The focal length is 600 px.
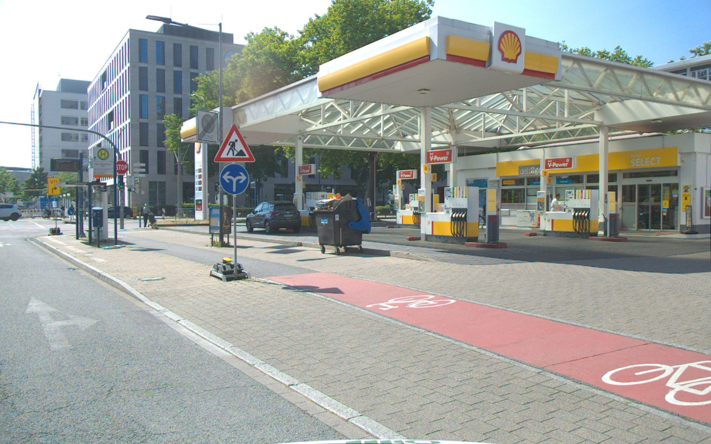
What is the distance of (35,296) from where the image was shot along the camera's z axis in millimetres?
10923

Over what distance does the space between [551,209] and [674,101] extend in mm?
7168

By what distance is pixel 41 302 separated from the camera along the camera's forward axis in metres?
10.0

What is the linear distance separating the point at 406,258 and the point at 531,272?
3.77 m

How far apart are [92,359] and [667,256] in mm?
15434

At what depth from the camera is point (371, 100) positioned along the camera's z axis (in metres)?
21.7

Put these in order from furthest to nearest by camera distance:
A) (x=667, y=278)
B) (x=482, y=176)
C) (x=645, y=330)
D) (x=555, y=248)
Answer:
(x=482, y=176)
(x=555, y=248)
(x=667, y=278)
(x=645, y=330)

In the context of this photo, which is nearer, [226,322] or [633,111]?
[226,322]

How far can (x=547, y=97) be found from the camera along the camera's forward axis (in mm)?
26794

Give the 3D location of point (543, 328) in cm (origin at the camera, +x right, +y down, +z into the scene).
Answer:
(217, 125, 713)

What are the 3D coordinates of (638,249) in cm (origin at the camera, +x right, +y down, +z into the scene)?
(893, 97, 1926)

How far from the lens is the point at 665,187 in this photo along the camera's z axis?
2745cm

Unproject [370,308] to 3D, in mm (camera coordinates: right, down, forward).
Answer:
(139, 1244, 8717)

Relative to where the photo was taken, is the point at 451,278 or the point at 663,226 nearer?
the point at 451,278

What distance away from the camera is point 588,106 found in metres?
29.2

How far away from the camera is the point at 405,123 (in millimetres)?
36193

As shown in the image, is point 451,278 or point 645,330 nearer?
point 645,330

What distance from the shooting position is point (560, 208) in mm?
26103

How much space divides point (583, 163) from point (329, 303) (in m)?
24.9

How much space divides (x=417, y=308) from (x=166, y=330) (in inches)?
135

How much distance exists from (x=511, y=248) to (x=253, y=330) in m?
13.5

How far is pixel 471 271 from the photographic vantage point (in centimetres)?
1219

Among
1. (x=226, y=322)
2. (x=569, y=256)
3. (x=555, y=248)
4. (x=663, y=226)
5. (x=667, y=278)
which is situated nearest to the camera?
(x=226, y=322)
